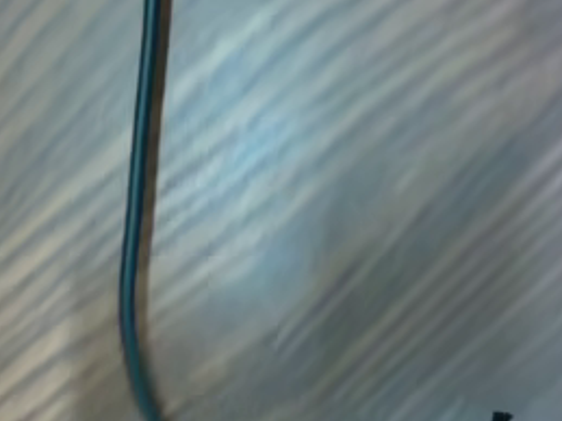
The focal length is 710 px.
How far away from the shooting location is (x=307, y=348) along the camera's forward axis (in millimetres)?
209

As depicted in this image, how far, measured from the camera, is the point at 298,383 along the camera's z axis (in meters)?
0.21

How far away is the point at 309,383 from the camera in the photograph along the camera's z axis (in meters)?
0.21

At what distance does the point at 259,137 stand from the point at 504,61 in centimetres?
6.9

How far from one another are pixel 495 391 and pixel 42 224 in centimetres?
13.9

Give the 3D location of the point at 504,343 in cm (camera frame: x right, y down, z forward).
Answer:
(5.9, 3.7, 20.8)

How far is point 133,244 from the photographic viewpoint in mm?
210

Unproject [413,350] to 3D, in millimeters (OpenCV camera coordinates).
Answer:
(36, 39, 209)

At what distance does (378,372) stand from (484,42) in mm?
96

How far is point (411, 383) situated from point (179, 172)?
0.293ft

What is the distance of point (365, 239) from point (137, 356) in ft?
0.25

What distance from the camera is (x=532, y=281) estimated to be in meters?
0.21

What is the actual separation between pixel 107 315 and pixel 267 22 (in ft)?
0.33

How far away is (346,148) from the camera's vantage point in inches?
8.24

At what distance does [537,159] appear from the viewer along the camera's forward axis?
209 millimetres

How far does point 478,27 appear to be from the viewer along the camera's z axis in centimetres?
20.9

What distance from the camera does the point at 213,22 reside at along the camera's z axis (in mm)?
210

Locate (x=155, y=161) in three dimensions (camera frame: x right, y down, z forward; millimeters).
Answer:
(-38, -15, 210)
